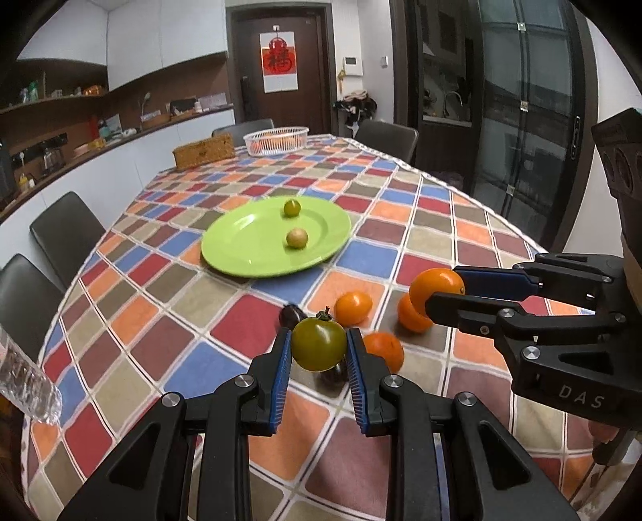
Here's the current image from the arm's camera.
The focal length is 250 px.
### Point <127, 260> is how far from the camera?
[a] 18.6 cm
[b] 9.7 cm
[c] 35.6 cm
[c]

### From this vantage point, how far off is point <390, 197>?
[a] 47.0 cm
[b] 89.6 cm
[a]

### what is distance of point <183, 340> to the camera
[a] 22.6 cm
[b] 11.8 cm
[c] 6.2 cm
[a]

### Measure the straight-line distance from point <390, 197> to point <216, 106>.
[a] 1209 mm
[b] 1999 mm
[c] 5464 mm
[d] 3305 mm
[b]

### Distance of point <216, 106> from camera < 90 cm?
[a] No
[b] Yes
[a]

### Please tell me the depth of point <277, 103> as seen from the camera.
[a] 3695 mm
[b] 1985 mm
[b]

